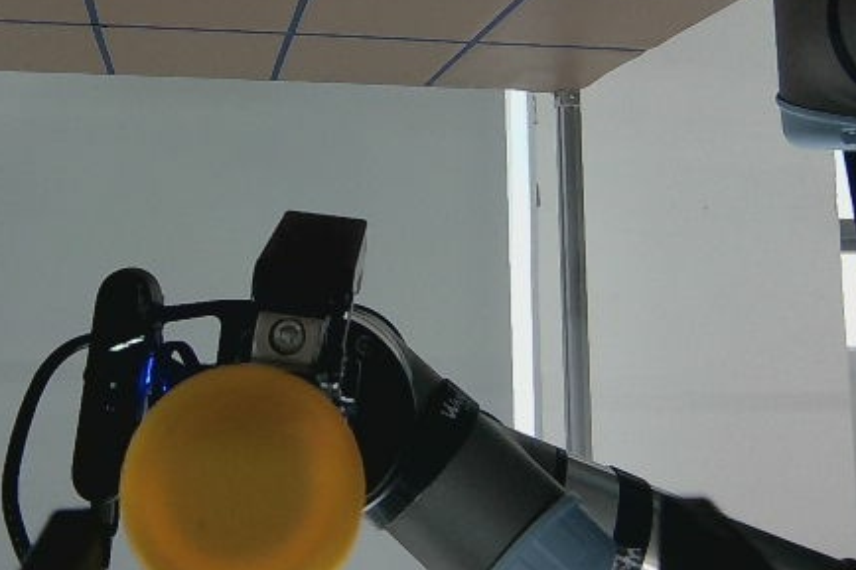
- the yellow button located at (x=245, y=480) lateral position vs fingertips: Left 2.3cm
